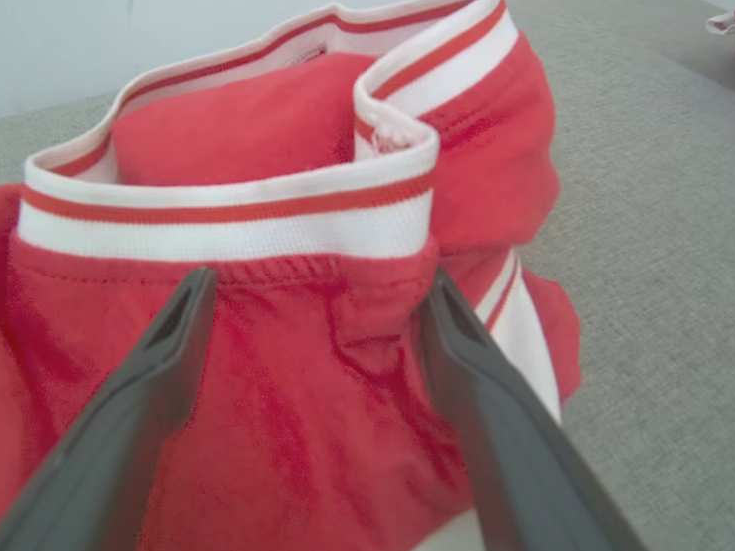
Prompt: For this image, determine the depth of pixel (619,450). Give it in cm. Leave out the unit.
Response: 15.8

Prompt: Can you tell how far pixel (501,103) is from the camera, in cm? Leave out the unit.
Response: 12.3

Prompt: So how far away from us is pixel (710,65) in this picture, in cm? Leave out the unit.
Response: 32.8

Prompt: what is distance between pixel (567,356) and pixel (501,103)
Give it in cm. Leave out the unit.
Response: 8.3

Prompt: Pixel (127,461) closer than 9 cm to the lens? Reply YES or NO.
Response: YES

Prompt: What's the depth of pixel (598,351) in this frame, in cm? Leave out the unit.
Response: 17.8

